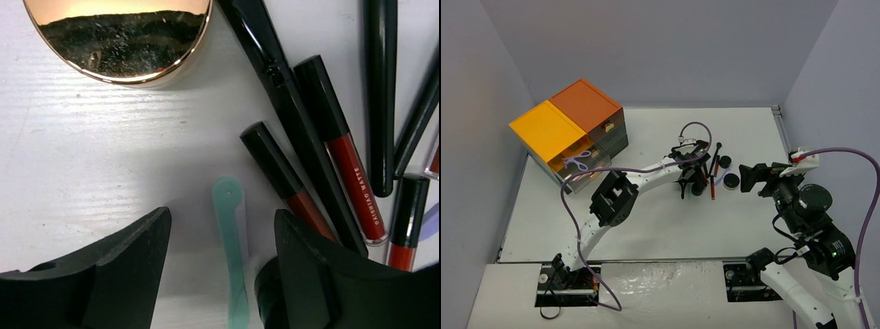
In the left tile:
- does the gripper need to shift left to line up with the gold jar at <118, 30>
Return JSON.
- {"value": true}
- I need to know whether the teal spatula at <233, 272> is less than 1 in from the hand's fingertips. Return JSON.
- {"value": false}
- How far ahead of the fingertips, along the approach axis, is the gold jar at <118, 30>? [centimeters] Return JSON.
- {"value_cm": 0.5}
